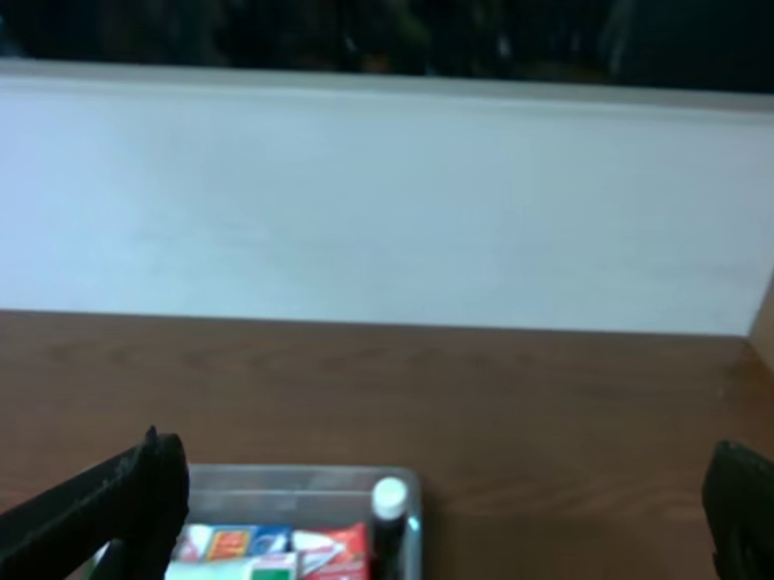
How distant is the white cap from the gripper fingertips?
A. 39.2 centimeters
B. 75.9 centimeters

A

